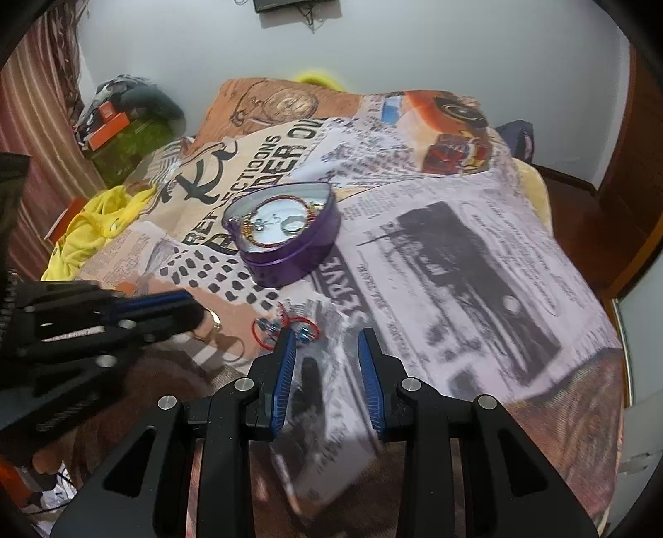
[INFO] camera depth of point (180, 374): 14 centimetres
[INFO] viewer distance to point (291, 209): 21 centimetres
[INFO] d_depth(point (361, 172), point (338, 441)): 17 centimetres
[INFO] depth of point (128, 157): 108 centimetres
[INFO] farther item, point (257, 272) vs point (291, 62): Point (291, 62)
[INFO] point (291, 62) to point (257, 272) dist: 139 centimetres
